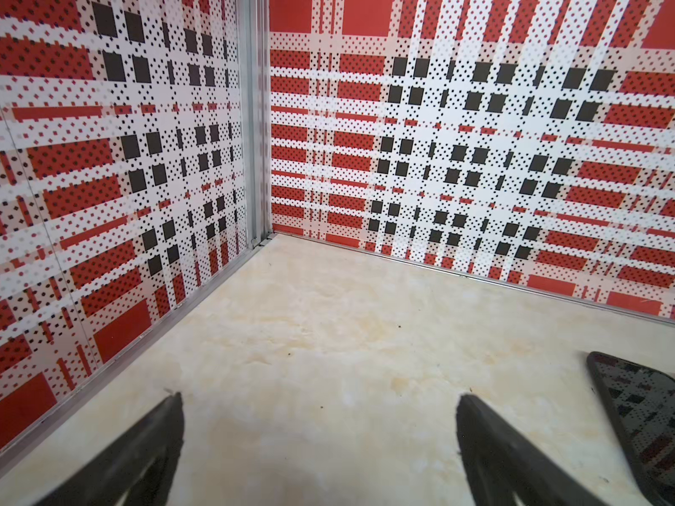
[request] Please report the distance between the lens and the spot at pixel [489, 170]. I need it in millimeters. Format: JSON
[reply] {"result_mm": 455}
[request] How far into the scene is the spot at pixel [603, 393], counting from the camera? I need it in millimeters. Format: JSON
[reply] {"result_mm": 298}
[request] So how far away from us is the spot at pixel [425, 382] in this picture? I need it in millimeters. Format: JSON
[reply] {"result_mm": 289}
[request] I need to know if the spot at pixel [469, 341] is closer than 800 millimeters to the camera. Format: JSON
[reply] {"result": true}
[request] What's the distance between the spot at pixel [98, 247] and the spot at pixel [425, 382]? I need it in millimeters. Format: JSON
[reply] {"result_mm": 355}
